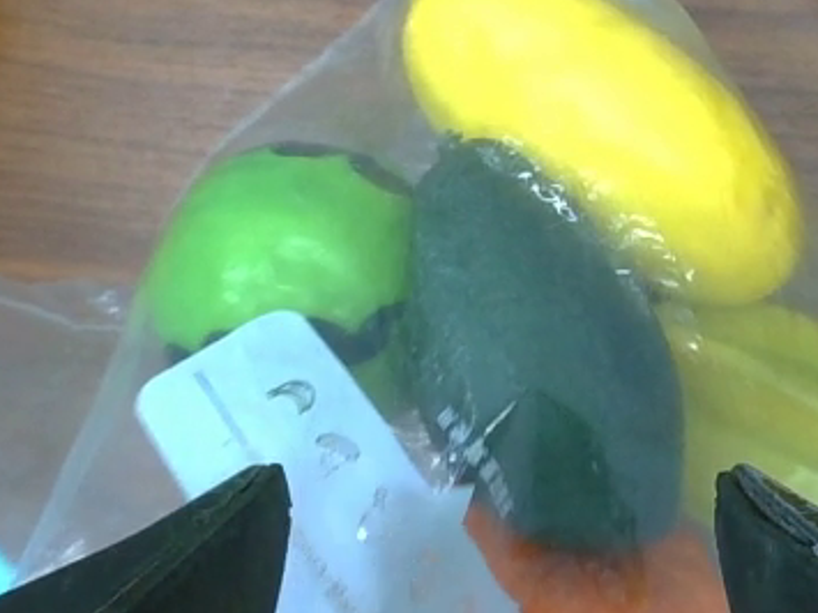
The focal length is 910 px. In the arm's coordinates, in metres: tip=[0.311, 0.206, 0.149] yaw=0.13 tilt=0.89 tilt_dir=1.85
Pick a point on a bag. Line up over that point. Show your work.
Bag: at (498, 498)
Going straight down, the gripper lands at: (522, 467)
Offset right in the picture ≈ -0.004 m
Offset up in the picture ≈ -0.007 m
Picture right, in the arm's axes = (cos(yaw), sin(yaw)) = (cos(0.13), sin(0.13)) = (0.992, 0.130)
Picture up, in the arm's axes = (-sin(yaw), cos(yaw)) = (-0.130, 0.992)
Move = offset right * picture right + offset up * picture up = -0.004 * (0.992, 0.130) + (-0.007) * (-0.130, 0.992) = (-0.003, -0.007) m
New position = tip + move = (0.311, 0.206) + (-0.003, -0.007) = (0.308, 0.199) m
Distance to move = sqrt((-0.003)^2 + (-0.007)^2) = 0.008 m
Lined up before moving (within 0.02 m)? 0.008 < 0.02, so yes
